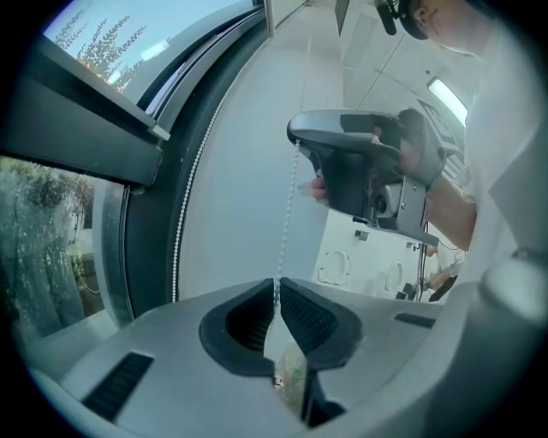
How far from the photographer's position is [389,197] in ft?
0.29

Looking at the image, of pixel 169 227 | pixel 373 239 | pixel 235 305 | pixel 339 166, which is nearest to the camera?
pixel 235 305

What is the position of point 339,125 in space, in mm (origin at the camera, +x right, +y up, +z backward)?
(52, 75, -86)

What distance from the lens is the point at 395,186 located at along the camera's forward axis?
8.7cm

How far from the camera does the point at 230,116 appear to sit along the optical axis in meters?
0.20

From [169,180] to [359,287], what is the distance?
2235mm

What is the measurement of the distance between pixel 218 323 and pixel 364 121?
0.539 ft

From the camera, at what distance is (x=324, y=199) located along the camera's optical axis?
0.15m

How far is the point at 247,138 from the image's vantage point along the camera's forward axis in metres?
0.20

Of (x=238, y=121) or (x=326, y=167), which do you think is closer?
(x=326, y=167)

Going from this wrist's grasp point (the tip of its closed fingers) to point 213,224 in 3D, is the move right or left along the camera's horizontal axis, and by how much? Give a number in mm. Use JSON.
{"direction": "left", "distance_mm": 111}

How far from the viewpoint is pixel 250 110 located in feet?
0.64

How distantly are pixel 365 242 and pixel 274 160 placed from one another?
77.11 inches

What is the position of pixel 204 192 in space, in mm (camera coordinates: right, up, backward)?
(-120, 42, -198)

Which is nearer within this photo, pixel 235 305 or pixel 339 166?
pixel 235 305

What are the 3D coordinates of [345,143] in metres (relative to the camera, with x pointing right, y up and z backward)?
(0.057, 0.061, -0.089)

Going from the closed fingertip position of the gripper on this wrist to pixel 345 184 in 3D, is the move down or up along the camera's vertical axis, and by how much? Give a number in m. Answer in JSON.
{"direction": "up", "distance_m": 0.087}

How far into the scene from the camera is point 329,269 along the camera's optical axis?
1.49m

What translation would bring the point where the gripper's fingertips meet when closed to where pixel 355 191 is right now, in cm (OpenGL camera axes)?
(7.4, 8.1, -0.9)

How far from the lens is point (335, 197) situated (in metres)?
0.13

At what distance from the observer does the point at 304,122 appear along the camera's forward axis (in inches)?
3.85

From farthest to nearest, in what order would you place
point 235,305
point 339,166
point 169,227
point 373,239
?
point 373,239
point 169,227
point 339,166
point 235,305

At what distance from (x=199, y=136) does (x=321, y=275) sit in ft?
5.60

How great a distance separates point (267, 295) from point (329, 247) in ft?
5.69

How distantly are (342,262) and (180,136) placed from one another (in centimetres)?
181.5

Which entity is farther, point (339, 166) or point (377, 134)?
point (339, 166)

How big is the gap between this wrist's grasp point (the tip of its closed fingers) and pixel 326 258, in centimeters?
159.3
